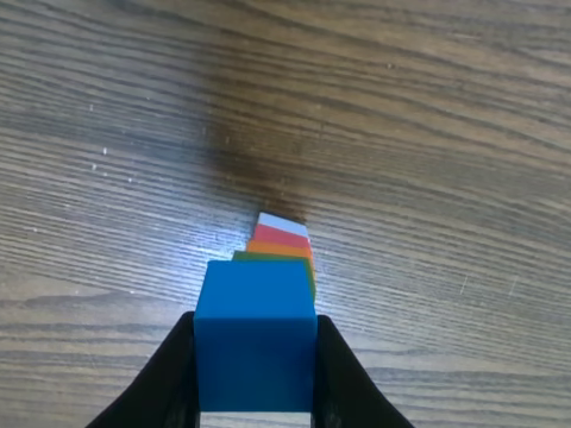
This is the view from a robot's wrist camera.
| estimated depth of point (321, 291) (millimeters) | 220 |
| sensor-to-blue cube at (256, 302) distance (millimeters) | 91 |
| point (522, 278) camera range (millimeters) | 222 |
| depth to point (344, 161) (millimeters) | 206 |
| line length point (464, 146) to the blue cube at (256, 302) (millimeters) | 161 |
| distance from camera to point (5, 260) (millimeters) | 212 |
